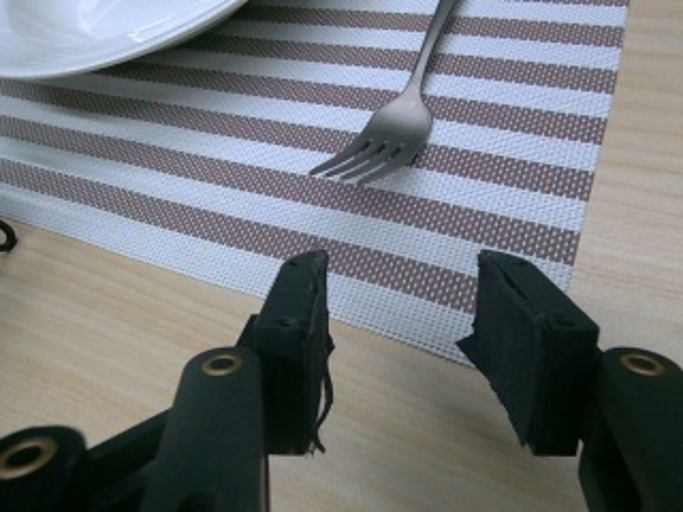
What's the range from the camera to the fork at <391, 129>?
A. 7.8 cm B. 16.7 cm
B
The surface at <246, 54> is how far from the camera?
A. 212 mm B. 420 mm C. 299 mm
A
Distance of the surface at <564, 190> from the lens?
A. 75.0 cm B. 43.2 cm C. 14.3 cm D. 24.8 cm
C
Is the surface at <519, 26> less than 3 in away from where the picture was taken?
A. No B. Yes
A
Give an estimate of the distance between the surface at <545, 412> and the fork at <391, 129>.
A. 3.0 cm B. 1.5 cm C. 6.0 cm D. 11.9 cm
D
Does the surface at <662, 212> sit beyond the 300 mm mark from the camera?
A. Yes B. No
B
